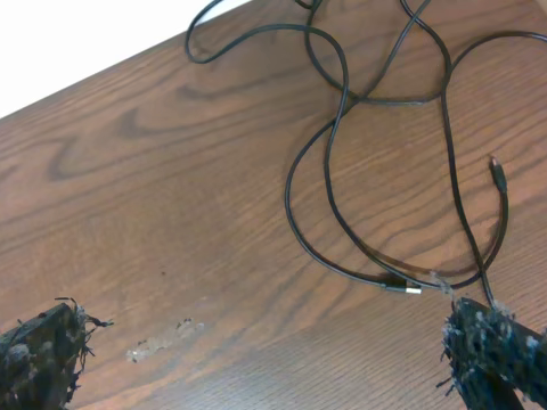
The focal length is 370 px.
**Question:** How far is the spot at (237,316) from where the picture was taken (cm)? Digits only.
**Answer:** 35.9

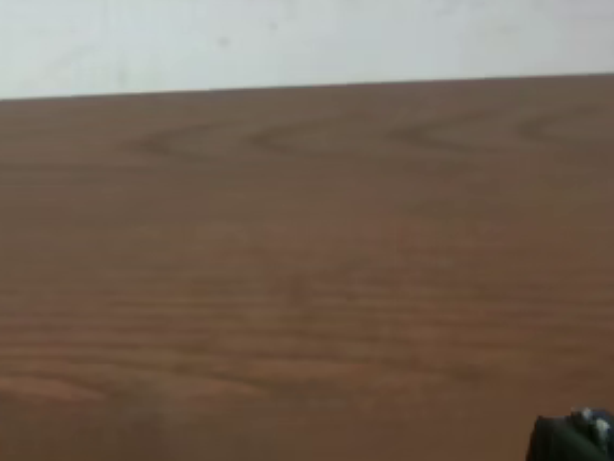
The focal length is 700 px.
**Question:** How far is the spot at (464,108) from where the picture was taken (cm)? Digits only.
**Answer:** 58.4

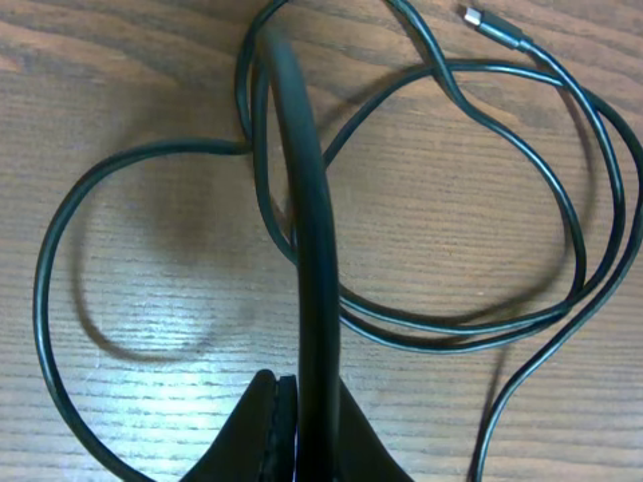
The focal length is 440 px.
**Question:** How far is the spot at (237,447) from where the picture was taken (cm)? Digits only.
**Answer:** 6.2

